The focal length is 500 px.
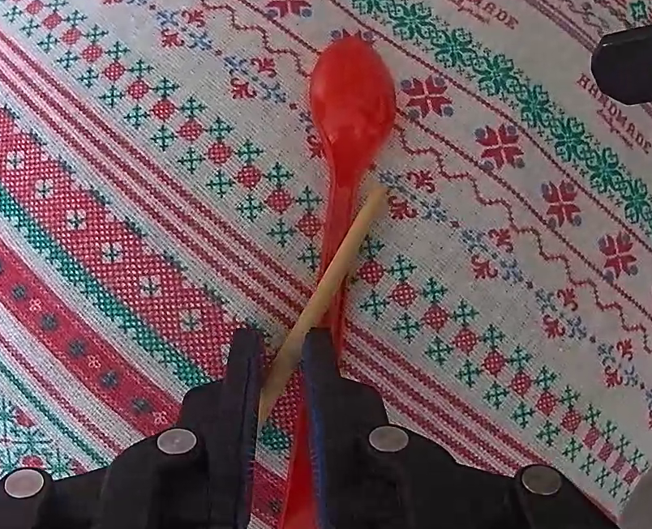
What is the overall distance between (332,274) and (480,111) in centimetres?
7.9

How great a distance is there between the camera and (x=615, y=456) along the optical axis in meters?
0.153

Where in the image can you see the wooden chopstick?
(328, 294)

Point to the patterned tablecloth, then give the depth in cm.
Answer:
[55, 157], 13.8 cm

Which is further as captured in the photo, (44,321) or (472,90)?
(472,90)

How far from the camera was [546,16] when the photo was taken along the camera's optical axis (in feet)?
0.564

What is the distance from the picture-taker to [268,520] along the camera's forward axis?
0.134m

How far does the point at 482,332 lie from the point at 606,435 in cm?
6.8

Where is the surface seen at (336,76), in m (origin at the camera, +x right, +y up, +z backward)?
(0.004, 0.059, -0.150)

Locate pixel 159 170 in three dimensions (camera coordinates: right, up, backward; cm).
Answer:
(-5.0, 2.8, -14.3)

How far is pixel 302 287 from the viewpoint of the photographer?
146 mm

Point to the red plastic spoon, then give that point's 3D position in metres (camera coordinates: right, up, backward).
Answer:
(346,131), at (0.007, 0.040, -0.148)

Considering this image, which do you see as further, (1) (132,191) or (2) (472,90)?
(2) (472,90)

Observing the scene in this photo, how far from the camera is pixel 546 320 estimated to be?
15.5 centimetres

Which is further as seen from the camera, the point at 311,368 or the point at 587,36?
the point at 587,36

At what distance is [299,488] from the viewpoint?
133mm

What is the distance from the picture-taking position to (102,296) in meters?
0.136

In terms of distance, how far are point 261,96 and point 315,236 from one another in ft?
0.158

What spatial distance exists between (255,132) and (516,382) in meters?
0.116

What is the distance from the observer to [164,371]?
136 millimetres
